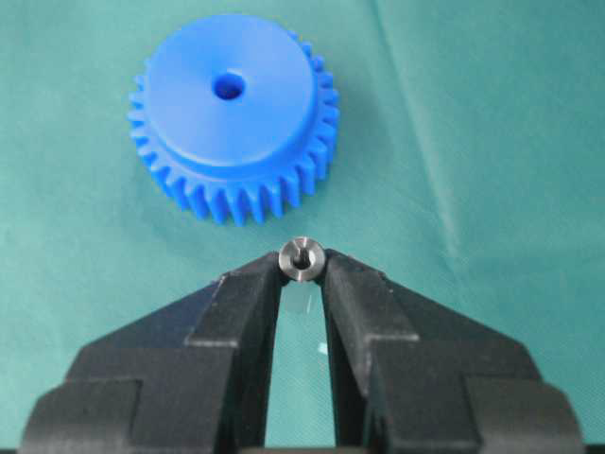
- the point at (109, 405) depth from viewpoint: 8 centimeters
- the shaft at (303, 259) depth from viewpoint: 16 centimeters
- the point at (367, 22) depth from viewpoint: 30 centimeters
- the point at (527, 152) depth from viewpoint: 28 centimeters
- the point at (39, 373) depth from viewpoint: 25 centimeters
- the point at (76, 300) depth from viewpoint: 26 centimeters
